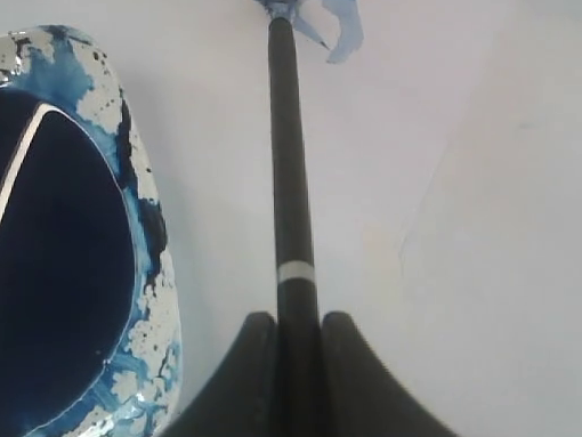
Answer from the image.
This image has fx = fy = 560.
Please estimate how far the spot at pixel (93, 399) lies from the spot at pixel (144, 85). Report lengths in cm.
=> approximately 17.7 cm
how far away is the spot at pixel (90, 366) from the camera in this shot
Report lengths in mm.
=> approximately 303 mm
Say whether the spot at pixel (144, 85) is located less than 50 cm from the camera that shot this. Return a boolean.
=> true
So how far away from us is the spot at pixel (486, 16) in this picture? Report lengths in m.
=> approximately 0.332 m
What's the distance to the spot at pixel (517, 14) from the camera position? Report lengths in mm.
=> approximately 332 mm
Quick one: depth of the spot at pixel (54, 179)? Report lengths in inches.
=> approximately 12.4 in
